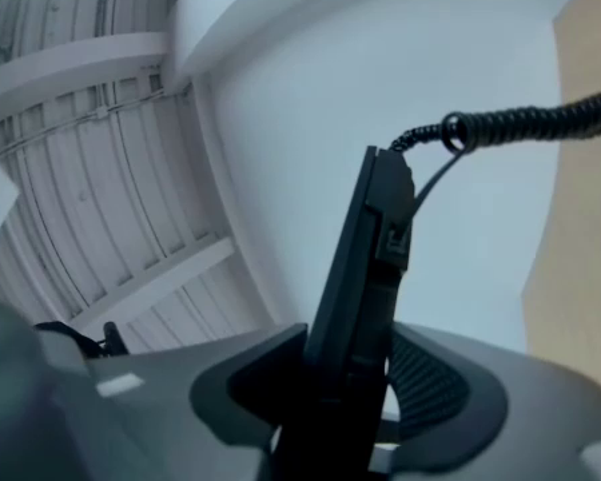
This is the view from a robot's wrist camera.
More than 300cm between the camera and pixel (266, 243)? No
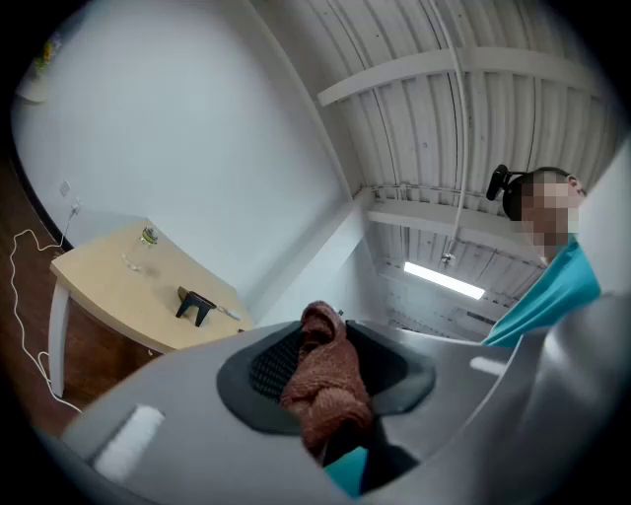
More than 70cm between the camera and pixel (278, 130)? Yes
